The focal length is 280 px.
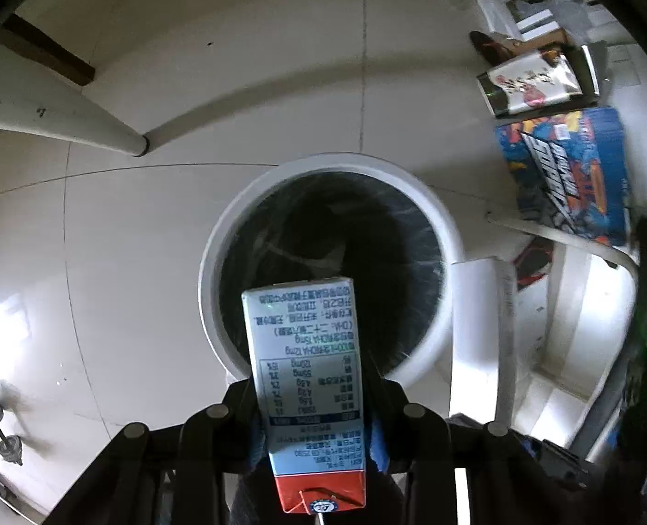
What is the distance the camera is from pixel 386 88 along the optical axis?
0.464 m

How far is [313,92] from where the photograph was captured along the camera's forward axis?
0.443 metres

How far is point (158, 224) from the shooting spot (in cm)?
43.1

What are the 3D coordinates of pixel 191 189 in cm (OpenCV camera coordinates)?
(-22.1, -12.7, 43.3)

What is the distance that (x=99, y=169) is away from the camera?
0.387m

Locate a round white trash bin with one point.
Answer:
[217,256]

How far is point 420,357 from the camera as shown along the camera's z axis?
25.9 centimetres

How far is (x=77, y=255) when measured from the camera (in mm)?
400

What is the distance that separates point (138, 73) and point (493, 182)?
773 millimetres

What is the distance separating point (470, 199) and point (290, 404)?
585 mm

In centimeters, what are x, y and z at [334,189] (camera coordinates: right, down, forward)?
(1.1, -7.0, 26.5)

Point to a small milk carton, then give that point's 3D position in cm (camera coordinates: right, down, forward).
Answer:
(309,385), at (-0.4, 3.8, 8.1)

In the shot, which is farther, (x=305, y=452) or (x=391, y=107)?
(x=391, y=107)

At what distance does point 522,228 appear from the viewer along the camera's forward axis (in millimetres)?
460

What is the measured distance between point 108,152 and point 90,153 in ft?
0.153

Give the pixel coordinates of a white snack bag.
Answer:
(535,81)

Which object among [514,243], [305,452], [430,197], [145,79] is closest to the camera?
[305,452]

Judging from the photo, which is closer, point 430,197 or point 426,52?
point 430,197

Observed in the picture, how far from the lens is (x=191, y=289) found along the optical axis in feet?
1.507

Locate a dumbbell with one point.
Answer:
[0,432]

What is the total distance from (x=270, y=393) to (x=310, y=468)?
33 millimetres

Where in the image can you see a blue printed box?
(572, 173)
